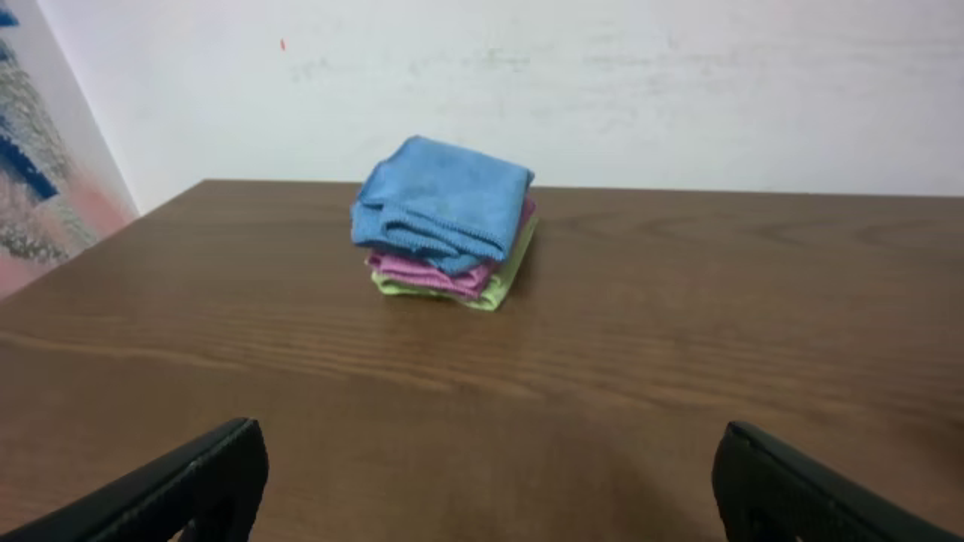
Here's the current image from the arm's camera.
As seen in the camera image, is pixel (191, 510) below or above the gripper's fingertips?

below

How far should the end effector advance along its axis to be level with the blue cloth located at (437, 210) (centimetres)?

28.7cm

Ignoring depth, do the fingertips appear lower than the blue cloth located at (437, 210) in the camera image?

yep

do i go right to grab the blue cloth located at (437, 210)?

nope

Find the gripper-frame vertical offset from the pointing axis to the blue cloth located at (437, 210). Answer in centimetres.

5.0cm down

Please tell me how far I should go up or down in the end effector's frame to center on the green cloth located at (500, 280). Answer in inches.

4.5in down

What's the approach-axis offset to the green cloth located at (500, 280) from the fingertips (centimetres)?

29.1cm

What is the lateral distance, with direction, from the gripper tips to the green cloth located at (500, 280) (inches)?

0.5in to the right

